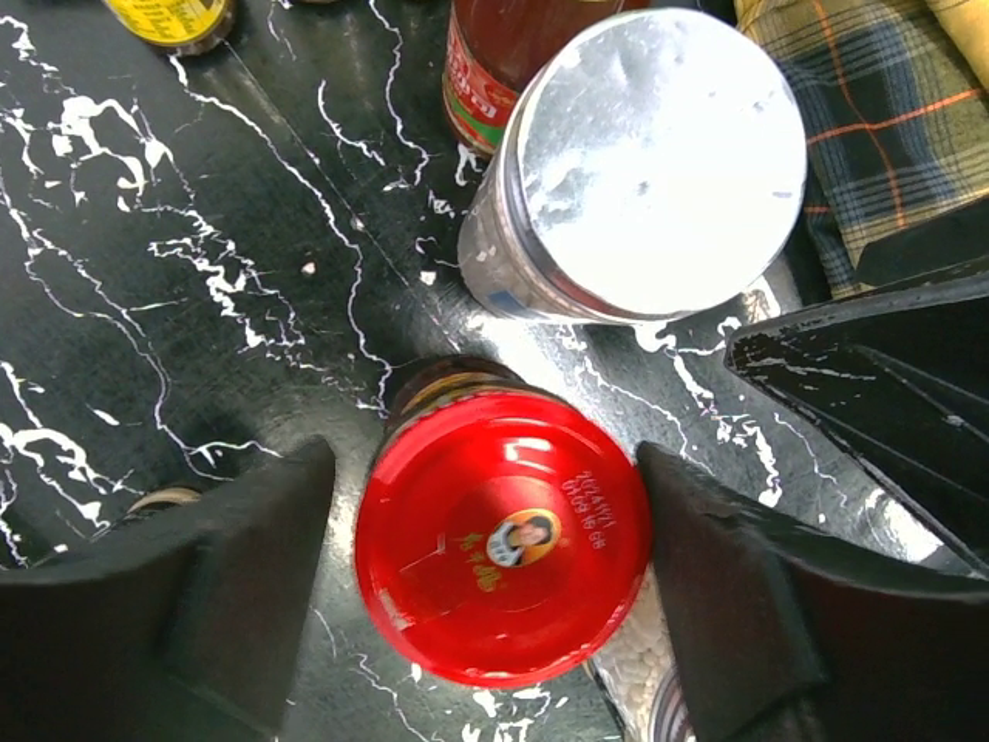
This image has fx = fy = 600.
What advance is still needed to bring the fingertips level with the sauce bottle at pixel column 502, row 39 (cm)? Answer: 8.1 centimetres.
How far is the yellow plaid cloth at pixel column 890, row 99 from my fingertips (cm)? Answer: 23.2 centimetres.
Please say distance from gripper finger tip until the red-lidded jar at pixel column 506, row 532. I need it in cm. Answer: 2.7 centimetres.
